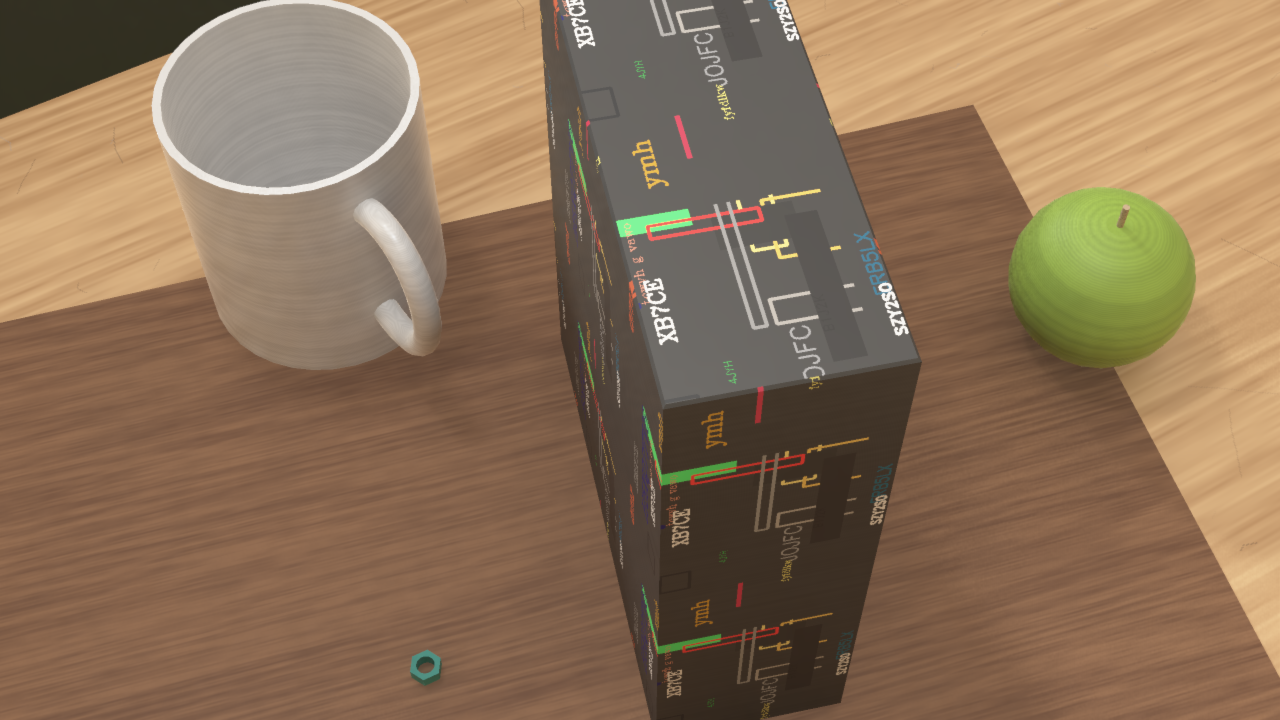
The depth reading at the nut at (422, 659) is 59.2 cm.
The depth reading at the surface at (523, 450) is 64.2 cm.
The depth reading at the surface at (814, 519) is 47.3 cm.
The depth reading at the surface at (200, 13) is 97.5 cm.
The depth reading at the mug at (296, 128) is 67.8 cm.
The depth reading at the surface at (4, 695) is 58.8 cm.
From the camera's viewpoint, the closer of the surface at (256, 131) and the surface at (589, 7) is the surface at (589, 7).
